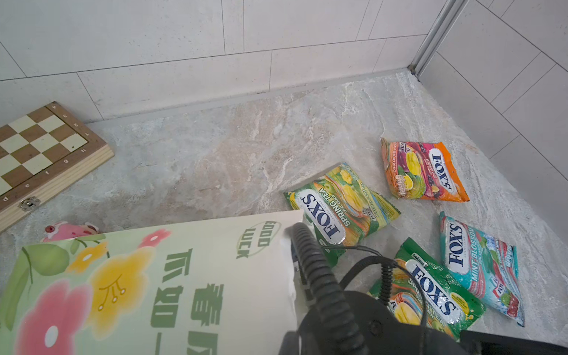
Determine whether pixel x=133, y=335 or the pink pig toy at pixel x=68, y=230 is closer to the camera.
Pixel x=133, y=335 is closer.
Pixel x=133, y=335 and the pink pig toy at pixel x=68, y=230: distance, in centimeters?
roughly 26.8 centimeters
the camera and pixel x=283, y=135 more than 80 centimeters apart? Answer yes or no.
no
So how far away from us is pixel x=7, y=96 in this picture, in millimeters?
Around 400 millimeters.
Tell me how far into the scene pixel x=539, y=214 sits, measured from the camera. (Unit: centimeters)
Approximately 54.3 centimeters.
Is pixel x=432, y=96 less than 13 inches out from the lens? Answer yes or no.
no
